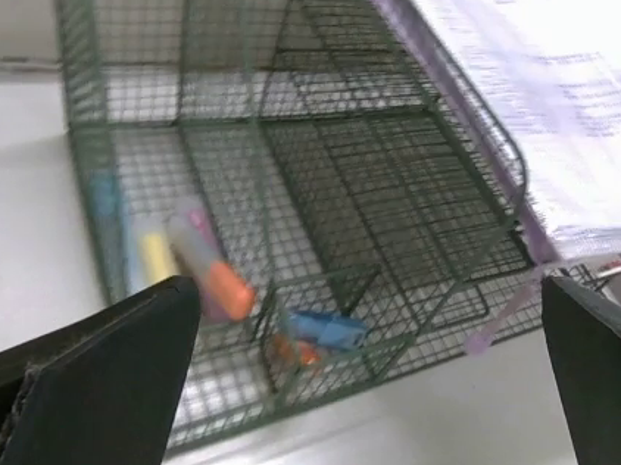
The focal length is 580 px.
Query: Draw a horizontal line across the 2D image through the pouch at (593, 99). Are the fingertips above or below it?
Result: In the 2D image, the fingertips are below the pouch at (593, 99).
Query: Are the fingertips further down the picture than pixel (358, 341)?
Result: No.
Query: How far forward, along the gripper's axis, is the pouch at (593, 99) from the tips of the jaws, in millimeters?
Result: 240 millimeters or so.
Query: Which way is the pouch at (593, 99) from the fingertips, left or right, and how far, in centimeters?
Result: Estimate: 14.9 centimeters to the right.
